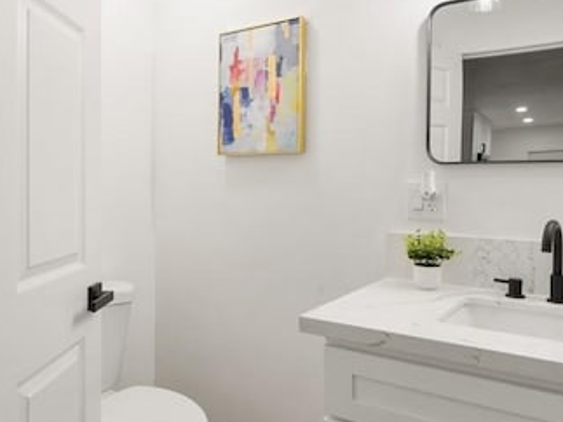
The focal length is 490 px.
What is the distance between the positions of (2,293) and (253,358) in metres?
1.21

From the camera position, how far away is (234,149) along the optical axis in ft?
6.26

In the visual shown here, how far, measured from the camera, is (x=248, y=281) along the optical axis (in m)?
1.93

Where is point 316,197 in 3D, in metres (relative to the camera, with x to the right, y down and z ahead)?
(0.13, -0.05, 1.76)

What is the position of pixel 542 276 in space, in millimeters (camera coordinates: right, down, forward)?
(728, 179, 1333)

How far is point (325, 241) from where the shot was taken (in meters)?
1.74

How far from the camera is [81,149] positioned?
1150 millimetres

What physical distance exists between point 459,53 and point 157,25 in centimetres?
133

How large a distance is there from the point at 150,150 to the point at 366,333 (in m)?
1.45

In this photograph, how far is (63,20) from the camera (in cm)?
107

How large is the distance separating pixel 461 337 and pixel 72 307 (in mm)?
839

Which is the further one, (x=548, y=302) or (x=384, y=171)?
(x=384, y=171)

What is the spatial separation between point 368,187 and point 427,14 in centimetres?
59

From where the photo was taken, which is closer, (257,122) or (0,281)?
(0,281)

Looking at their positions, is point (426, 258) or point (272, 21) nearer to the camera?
point (426, 258)

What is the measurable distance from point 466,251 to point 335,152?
55cm

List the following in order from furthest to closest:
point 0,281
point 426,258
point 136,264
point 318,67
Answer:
point 136,264, point 318,67, point 426,258, point 0,281

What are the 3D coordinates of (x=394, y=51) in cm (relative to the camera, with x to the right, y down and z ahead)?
(38, -53, 157)

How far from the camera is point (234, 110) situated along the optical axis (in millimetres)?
1905

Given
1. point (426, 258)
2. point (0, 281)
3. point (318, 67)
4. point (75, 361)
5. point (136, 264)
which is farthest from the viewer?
point (136, 264)

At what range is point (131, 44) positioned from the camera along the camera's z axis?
6.68 ft

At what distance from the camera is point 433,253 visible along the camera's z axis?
1.42 meters

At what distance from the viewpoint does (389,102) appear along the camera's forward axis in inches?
62.8
